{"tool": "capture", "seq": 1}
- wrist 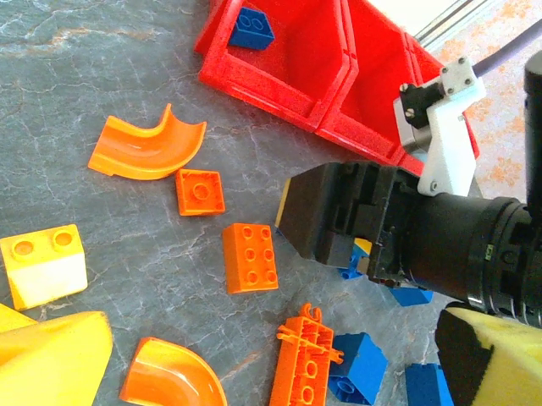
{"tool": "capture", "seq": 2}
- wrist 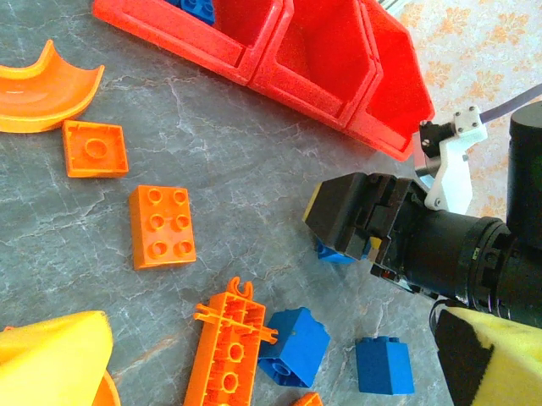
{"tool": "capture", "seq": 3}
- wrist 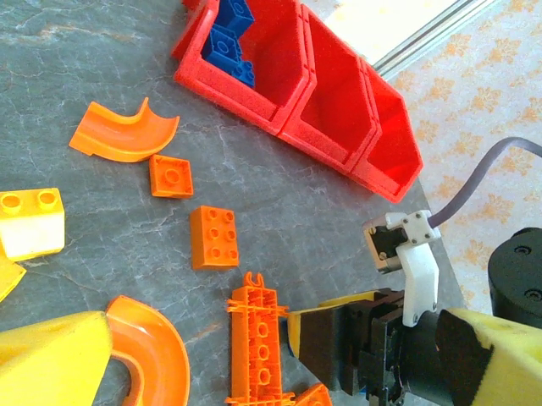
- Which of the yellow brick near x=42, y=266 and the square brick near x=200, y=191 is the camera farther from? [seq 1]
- The square brick is deeper.
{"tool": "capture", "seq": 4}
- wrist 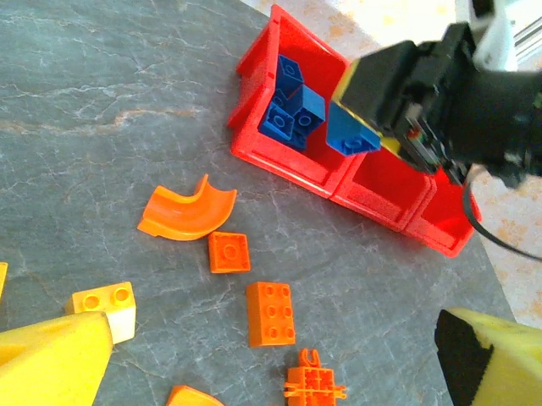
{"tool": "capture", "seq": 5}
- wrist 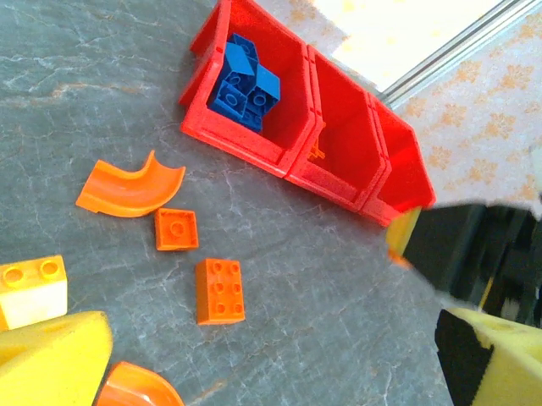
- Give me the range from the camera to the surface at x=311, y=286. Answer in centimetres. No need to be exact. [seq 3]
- Depth: 34 centimetres.
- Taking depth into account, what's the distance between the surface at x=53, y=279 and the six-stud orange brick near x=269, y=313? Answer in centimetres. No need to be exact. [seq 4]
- Around 15 centimetres.
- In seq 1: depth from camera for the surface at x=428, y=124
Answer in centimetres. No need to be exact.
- Approximately 20 centimetres.
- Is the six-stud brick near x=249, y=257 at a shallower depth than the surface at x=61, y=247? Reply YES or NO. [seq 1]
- NO.
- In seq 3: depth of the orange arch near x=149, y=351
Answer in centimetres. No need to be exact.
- Estimated at 20 centimetres.
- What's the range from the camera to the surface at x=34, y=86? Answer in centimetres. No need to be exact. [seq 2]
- Its depth is about 18 centimetres.
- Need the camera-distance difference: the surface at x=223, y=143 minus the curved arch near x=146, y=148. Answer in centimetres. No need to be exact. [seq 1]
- Close to 6 centimetres.
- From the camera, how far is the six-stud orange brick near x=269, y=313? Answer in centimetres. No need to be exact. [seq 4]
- Looks like 26 centimetres.
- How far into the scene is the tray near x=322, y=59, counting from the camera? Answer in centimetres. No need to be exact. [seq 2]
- Approximately 38 centimetres.
